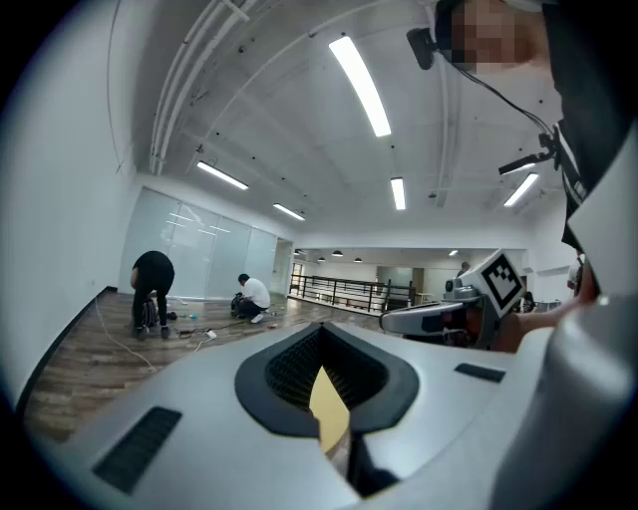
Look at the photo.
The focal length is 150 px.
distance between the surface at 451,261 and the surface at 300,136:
7.33 m
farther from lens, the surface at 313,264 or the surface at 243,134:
The surface at 313,264
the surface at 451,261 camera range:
5.44 m
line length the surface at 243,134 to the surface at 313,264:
5.24 m
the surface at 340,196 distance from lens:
5.03 m
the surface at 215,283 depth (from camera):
3.84 m
